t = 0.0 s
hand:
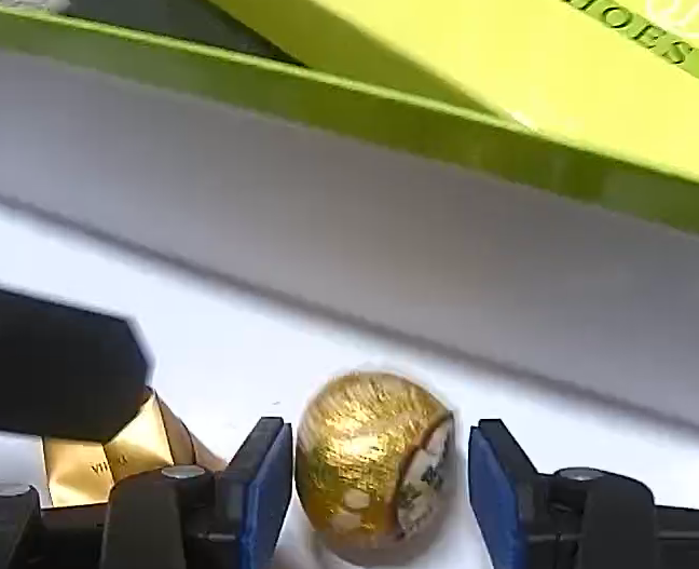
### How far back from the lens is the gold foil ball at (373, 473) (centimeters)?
14.0 cm

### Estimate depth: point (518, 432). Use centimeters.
19.7 cm

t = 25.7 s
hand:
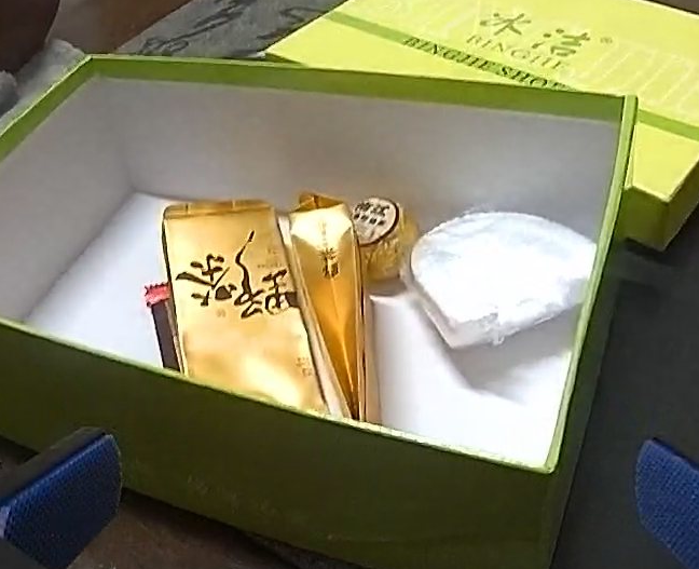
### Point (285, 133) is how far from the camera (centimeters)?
39.2 cm

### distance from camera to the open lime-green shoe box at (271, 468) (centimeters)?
24.9 cm

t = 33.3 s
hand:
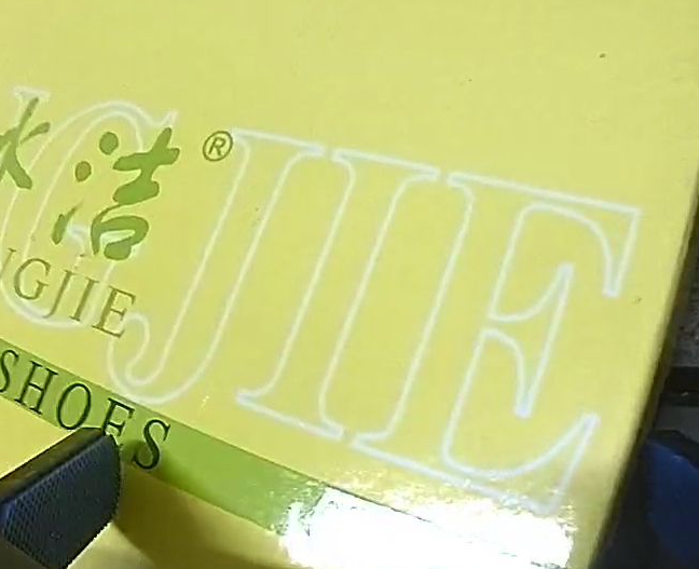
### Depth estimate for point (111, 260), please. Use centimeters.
17.6 cm

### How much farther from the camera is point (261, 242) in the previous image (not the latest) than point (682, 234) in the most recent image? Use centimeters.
24.4 cm

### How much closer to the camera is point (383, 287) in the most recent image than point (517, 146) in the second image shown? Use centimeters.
19.3 cm

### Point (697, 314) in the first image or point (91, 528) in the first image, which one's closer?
point (91, 528) in the first image

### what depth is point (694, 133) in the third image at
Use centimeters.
13.9 cm

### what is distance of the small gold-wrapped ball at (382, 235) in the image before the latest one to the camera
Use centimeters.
36.0 cm

